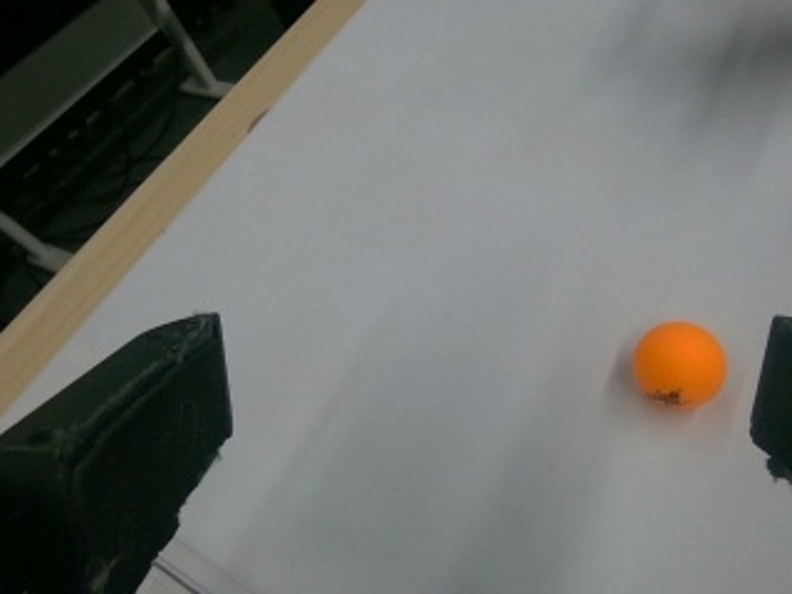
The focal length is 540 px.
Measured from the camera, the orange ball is nine inches away.
